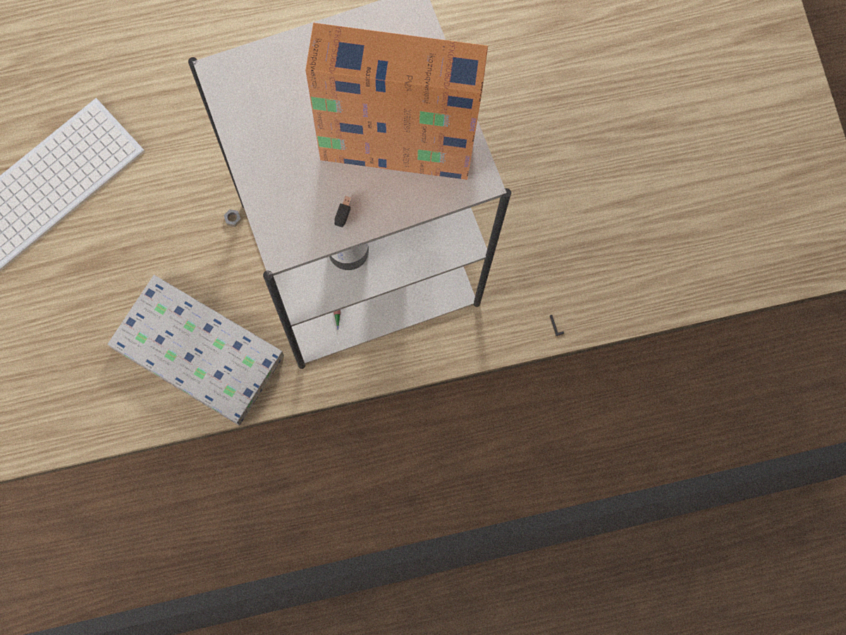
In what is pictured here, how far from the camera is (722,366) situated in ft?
9.245

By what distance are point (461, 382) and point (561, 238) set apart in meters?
0.636

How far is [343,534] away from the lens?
272.1cm

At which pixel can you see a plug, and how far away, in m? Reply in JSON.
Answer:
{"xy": [342, 212], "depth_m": 1.607}

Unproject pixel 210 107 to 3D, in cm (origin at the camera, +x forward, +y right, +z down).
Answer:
(164.7, -27.0, -26.6)

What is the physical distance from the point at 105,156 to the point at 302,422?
0.785 m

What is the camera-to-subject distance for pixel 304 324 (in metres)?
2.192

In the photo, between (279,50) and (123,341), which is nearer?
(279,50)

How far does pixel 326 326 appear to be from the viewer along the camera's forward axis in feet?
7.191

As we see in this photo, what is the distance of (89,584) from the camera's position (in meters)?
2.687

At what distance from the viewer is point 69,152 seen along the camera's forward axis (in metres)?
2.244

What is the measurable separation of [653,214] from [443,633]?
998mm

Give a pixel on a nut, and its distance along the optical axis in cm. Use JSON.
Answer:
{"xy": [228, 214], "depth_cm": 223.4}

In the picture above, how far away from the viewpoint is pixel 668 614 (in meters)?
2.699

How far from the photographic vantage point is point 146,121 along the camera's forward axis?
2.277 m

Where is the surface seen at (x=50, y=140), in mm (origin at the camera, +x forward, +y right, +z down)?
(2248, -645, -307)

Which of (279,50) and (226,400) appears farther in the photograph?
(226,400)

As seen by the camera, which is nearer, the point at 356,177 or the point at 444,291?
the point at 356,177

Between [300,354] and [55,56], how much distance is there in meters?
0.726
